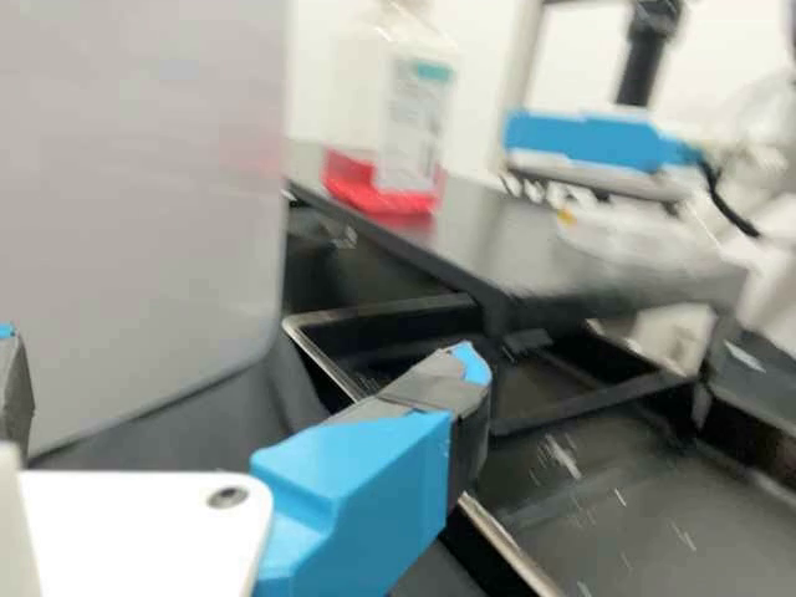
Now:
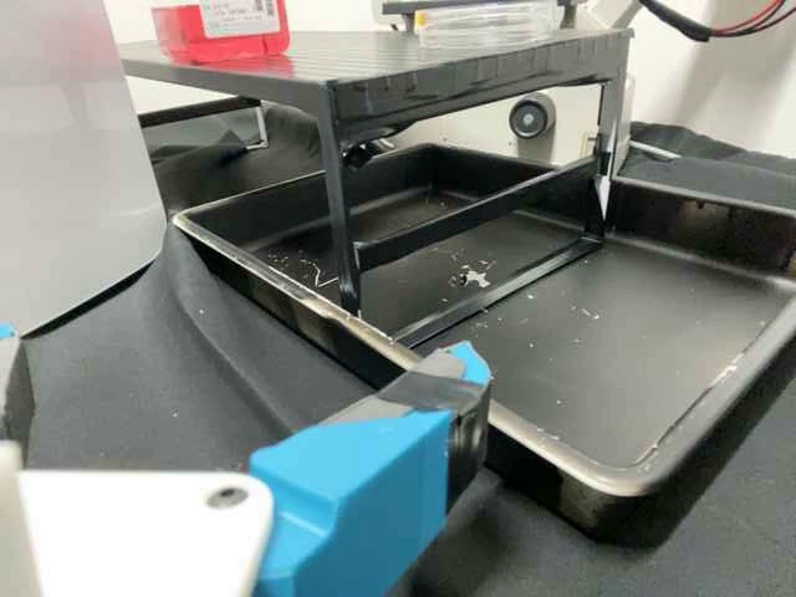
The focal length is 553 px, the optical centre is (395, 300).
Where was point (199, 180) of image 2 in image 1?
[294, 274]
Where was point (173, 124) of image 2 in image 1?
hidden
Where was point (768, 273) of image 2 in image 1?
out of view
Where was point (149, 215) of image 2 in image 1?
[262, 316]
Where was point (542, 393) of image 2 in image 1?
out of view
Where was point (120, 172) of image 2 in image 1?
[256, 278]
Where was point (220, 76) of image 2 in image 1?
[388, 235]
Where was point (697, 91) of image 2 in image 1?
[779, 302]
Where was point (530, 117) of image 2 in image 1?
hidden
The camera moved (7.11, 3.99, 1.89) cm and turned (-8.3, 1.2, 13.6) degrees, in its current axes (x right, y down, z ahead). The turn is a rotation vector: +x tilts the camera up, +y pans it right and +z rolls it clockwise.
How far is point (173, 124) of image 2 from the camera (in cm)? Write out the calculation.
Match in image 1: hidden, so can't triangulate
Estimated depth ~ 77.8 cm
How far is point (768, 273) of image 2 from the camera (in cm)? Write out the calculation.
Match in image 1: out of view, so can't triangulate
Estimated depth ~ 36.7 cm
